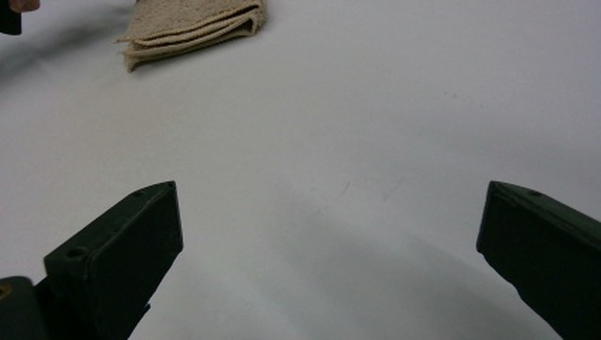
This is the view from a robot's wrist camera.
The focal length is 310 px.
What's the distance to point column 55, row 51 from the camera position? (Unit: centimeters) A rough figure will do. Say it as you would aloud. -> thirty-three centimetres
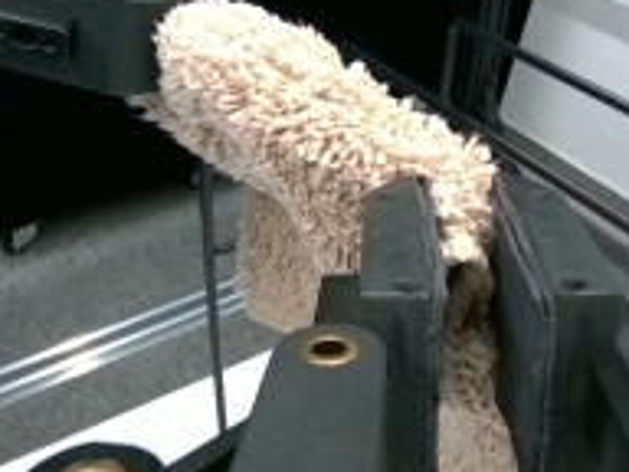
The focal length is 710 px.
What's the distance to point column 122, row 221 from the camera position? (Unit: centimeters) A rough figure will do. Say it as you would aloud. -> one hundred sixty-five centimetres
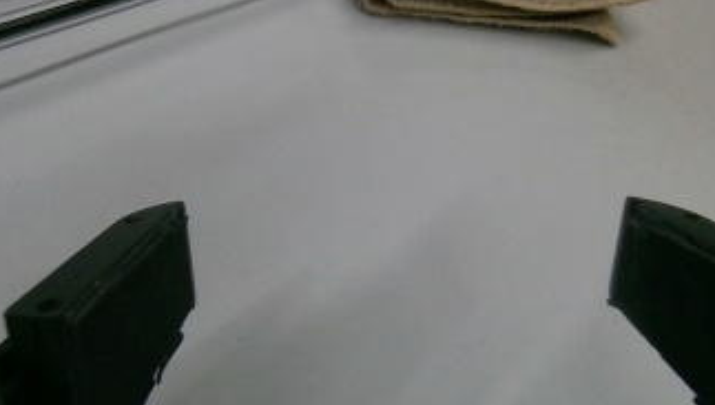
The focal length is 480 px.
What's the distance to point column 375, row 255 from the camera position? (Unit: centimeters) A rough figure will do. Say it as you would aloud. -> fourteen centimetres
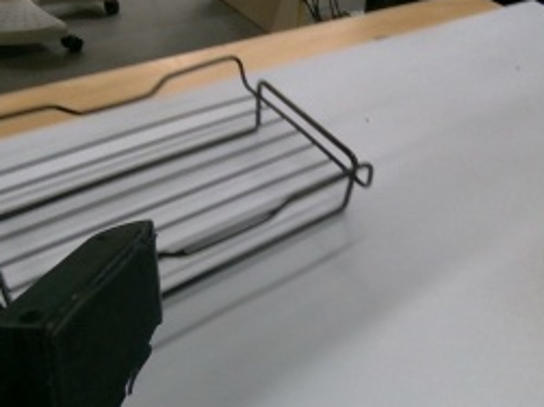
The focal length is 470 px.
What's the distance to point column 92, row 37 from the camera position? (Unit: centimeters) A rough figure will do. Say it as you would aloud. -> one hundred seventy-six centimetres
